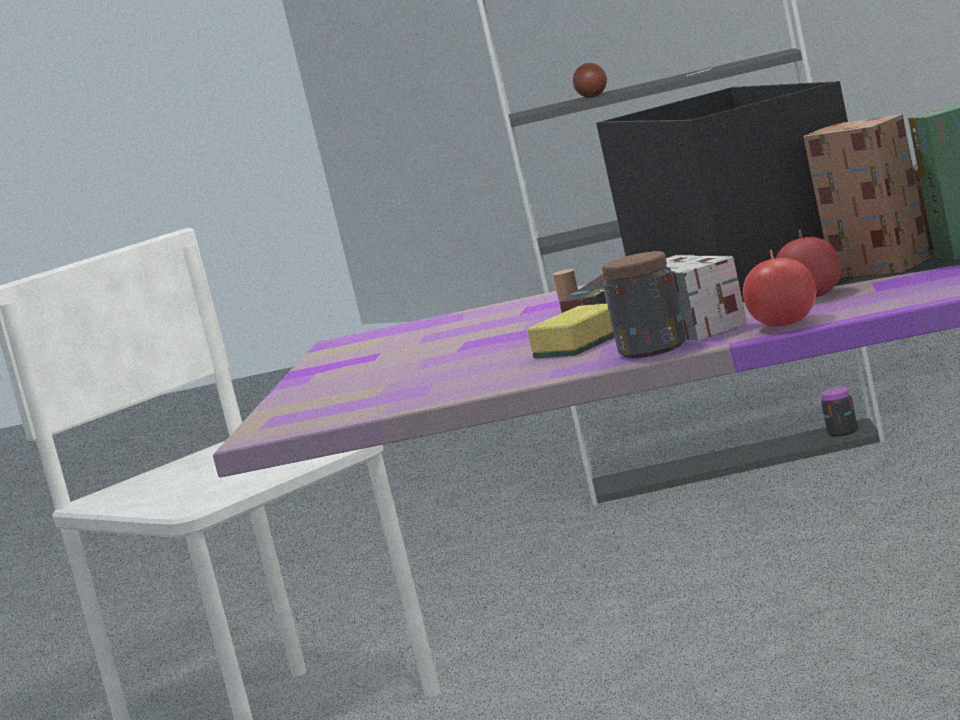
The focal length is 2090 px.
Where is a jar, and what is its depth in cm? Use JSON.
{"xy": [643, 305], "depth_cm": 225.9}
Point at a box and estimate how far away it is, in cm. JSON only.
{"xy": [868, 196], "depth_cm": 240.5}
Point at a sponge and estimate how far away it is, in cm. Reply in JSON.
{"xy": [571, 332], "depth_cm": 237.5}
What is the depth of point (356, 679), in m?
3.769
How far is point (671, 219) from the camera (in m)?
2.570
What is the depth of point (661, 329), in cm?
226.6
